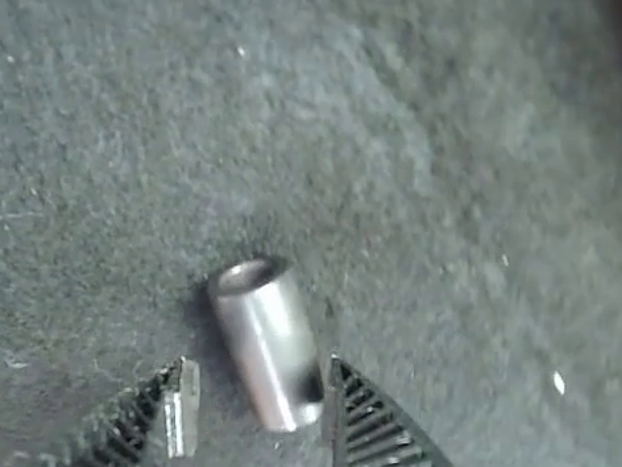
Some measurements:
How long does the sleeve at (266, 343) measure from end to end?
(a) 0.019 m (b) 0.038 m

(b)

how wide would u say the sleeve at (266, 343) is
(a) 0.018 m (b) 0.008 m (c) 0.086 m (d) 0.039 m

(a)

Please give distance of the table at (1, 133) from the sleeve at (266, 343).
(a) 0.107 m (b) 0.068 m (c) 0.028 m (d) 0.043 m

(b)

